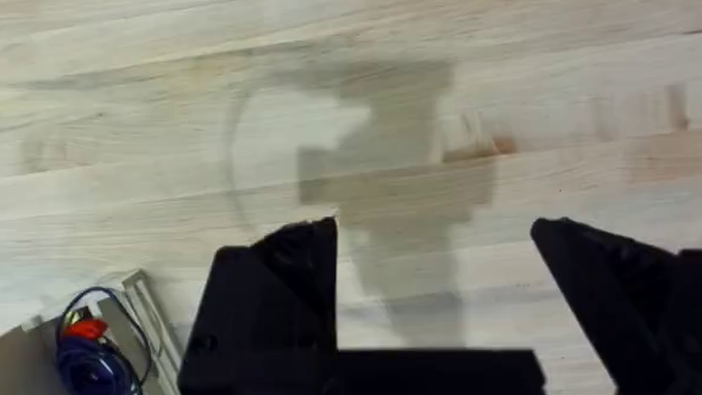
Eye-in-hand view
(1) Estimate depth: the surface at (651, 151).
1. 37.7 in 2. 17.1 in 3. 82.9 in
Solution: 2. 17.1 in
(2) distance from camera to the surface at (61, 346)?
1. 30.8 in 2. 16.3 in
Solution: 2. 16.3 in
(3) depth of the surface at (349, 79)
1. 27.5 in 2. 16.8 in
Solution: 2. 16.8 in
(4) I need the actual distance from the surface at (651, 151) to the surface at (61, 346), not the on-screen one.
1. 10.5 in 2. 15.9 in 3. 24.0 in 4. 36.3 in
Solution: 3. 24.0 in
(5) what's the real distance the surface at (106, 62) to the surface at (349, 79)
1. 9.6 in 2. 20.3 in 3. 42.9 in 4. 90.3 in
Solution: 1. 9.6 in
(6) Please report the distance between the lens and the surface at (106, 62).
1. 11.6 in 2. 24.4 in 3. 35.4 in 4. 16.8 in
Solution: 4. 16.8 in
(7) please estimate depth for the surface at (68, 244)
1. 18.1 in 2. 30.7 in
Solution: 1. 18.1 in
